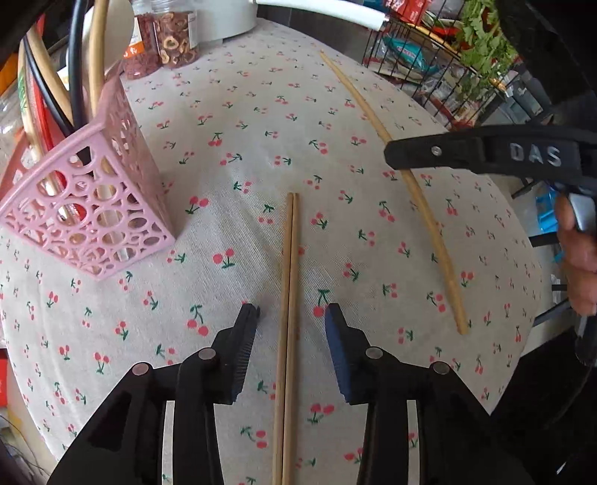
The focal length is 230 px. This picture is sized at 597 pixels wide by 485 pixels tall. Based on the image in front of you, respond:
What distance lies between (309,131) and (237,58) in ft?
0.63

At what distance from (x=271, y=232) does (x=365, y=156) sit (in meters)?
0.11

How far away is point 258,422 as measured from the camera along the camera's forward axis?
0.343ft

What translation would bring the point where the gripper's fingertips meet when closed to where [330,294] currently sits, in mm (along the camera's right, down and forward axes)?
(24, -9, 6)

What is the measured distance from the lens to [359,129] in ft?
0.64

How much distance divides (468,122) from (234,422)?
0.55 m

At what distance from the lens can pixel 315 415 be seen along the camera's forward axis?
0.11 m

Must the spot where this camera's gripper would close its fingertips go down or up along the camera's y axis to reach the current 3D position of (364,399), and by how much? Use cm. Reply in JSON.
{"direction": "down", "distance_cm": 1.7}

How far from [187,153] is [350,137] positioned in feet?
0.47

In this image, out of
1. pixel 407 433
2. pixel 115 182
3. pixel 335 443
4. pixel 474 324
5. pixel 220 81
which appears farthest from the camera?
pixel 220 81

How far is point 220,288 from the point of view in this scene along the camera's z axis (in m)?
0.13

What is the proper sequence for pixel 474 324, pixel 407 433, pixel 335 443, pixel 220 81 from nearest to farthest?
1. pixel 407 433
2. pixel 335 443
3. pixel 474 324
4. pixel 220 81

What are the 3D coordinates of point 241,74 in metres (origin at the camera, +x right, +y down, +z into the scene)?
(-0.061, -0.215, 0.211)

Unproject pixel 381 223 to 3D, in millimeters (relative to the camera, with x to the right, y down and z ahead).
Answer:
(66, -21, 159)

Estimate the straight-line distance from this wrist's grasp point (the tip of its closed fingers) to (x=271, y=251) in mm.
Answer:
38

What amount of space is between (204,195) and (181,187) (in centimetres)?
2.0

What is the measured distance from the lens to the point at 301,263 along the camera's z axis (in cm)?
14.1

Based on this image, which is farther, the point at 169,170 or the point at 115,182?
the point at 169,170

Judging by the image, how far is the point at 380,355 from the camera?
76 mm

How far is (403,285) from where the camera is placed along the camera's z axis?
0.14 m

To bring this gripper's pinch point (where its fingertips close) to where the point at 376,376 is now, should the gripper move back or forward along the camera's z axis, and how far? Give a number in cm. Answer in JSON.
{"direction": "back", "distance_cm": 6.2}

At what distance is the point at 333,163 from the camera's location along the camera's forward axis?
17.4cm

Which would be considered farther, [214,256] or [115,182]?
[214,256]

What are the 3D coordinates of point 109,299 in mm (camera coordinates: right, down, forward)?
(-121, 31, 115)

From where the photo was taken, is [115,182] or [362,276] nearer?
[115,182]

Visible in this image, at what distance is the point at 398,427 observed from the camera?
1.76 inches

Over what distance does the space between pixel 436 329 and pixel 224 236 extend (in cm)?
16.1
